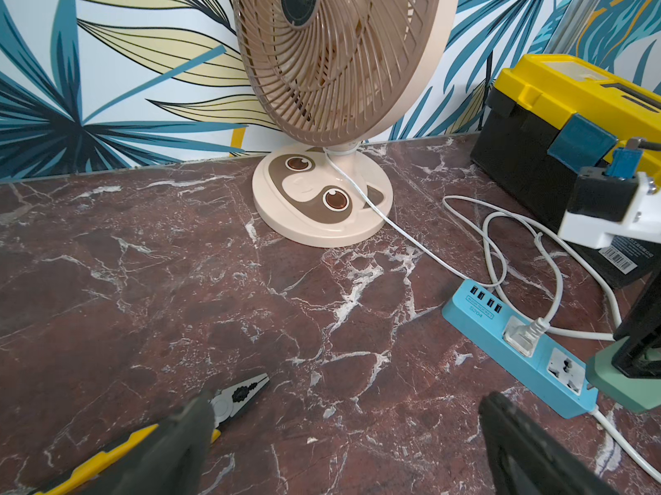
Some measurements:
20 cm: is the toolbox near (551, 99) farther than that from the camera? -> yes
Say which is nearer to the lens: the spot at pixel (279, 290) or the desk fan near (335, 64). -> the desk fan near (335, 64)
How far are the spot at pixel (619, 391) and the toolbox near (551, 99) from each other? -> 37 cm
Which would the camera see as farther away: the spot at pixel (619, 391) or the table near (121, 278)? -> the table near (121, 278)
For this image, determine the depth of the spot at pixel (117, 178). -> 42 cm
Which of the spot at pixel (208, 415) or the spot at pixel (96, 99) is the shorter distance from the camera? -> the spot at pixel (208, 415)
